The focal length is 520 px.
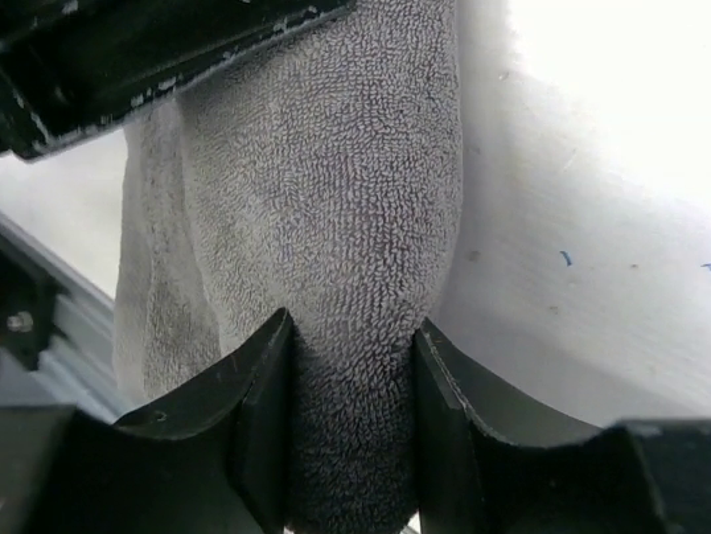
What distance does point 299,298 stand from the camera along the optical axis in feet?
0.429

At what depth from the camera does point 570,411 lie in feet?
0.563

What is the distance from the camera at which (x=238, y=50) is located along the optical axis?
0.407 feet

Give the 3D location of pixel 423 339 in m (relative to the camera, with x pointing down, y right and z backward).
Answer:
(0.016, 0.015, -0.119)

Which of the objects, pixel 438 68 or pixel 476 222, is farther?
pixel 476 222

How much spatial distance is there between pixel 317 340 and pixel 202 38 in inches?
3.00

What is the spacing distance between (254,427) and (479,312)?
0.381ft

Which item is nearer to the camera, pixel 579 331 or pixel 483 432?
pixel 483 432

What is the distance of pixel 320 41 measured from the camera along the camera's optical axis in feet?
0.443

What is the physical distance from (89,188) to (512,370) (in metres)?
0.249

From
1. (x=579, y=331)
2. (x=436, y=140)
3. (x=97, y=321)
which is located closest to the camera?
(x=436, y=140)

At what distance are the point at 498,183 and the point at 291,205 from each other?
76 millimetres

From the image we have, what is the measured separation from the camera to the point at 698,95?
140mm

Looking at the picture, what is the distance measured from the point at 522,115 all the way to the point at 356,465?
4.61 inches

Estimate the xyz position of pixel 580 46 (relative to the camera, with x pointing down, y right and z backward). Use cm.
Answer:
(-6.6, 6.7, -15.3)

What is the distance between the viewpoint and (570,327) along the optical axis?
0.168 m

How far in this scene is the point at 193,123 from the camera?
15.6 cm

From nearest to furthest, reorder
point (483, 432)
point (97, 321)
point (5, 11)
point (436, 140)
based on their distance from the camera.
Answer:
point (483, 432), point (5, 11), point (436, 140), point (97, 321)

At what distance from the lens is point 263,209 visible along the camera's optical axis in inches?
5.44

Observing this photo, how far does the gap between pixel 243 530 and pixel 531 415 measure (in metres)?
0.047

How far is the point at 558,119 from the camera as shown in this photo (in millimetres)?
159

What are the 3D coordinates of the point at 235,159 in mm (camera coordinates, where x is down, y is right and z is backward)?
(-30, -33, -144)
